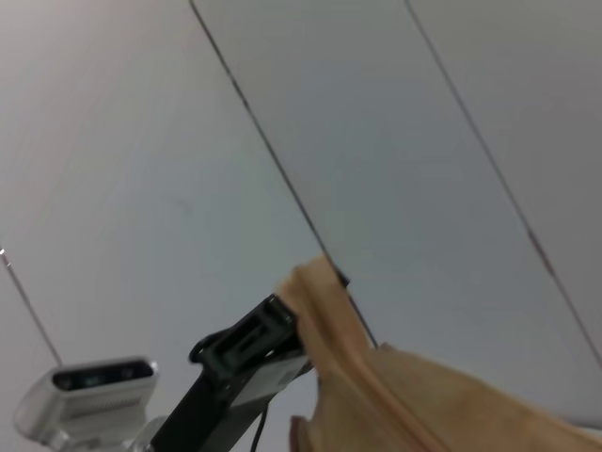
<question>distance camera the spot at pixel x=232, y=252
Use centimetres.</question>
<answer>71.8 centimetres.</answer>
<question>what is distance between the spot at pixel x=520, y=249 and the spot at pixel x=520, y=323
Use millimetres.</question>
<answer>88 millimetres.</answer>
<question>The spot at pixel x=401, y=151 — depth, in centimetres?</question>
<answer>64.3 centimetres.</answer>
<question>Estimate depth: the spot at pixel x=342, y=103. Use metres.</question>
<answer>0.657 metres.</answer>
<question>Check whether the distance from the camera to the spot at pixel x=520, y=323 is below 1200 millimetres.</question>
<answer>Yep.</answer>
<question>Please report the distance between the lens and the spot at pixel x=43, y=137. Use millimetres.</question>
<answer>729 millimetres.</answer>
